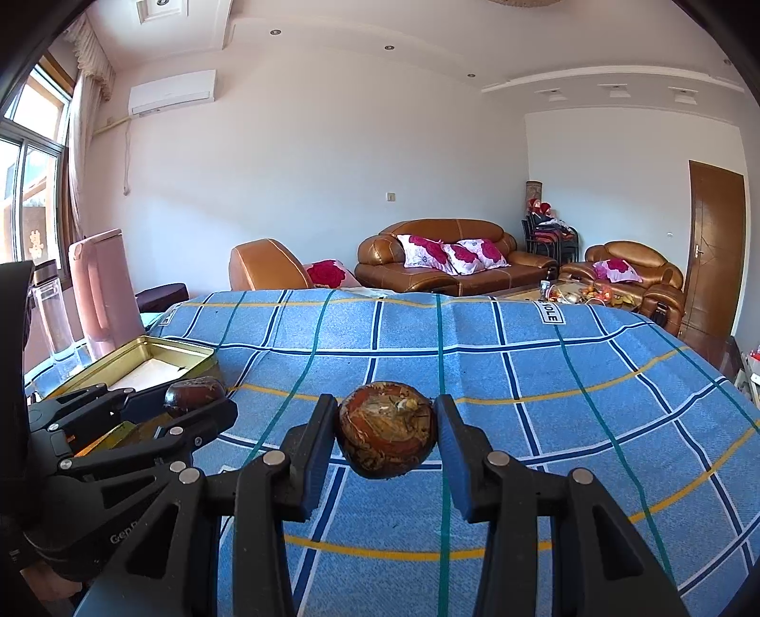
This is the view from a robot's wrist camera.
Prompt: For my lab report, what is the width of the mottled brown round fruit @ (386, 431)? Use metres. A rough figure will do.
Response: My estimate is 0.04m.

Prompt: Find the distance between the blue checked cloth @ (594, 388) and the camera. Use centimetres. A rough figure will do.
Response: 25cm, roughly.

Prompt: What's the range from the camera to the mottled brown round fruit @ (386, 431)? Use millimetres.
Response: Depth: 100mm.

